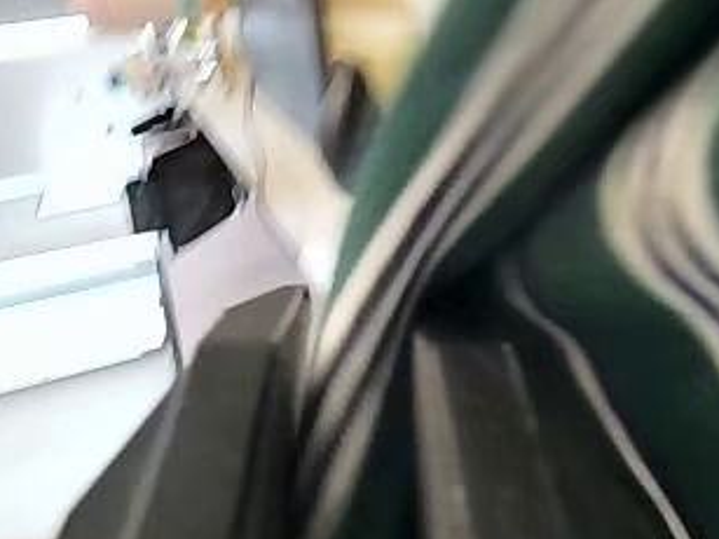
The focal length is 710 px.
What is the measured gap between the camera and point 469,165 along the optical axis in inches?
3.10

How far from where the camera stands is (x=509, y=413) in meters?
0.067

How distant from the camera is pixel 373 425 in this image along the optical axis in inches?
2.95

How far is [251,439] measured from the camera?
0.066 meters

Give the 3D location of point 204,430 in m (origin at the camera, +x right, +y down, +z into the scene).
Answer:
(-0.014, 0.015, 0.066)

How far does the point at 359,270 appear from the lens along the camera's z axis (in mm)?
79

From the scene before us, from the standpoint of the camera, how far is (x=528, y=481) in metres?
0.063

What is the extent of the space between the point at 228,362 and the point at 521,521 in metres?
0.031

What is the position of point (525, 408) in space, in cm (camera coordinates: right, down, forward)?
(1.5, 1.3, 6.8)

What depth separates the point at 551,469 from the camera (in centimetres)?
6.4

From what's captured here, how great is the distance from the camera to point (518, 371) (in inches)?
2.78

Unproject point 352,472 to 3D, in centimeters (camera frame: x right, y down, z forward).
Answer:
(-0.1, 2.1, 7.4)

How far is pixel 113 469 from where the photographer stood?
6.3cm
